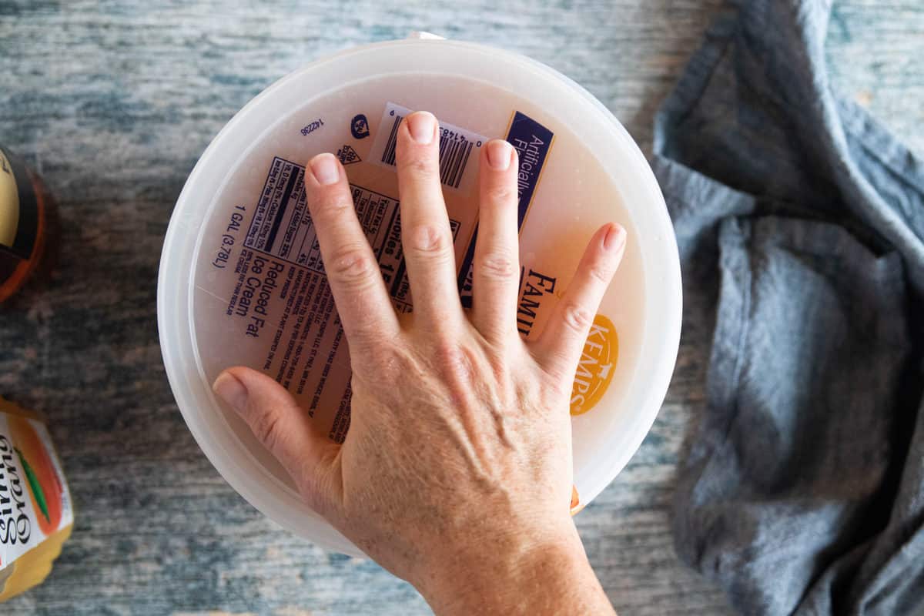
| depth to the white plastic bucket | 40.2 cm |
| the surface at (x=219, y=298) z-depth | 40.2 cm |
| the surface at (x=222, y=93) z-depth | 47.7 cm |
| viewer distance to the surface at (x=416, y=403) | 36.9 cm |
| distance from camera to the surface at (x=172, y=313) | 40.0 cm |
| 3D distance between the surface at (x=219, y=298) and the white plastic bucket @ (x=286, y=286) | 2.8 cm |
